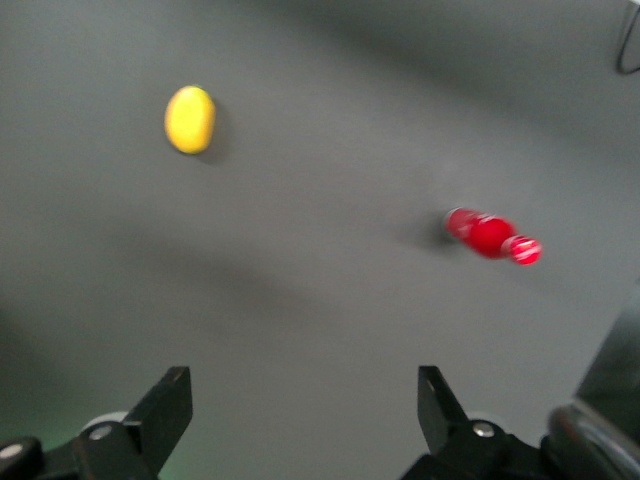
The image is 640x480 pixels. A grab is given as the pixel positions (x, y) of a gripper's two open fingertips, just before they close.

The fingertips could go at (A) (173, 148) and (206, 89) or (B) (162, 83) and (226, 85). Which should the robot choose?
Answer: A

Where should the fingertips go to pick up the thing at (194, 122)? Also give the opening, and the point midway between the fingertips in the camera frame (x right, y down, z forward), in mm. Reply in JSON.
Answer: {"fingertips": [[167, 117], [220, 127]], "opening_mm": 70, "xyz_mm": [-172, -156, 507]}

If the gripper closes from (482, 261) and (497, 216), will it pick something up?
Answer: No

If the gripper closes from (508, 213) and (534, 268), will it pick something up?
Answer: Yes

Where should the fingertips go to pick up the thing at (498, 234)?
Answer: [[498, 266], [516, 223]]

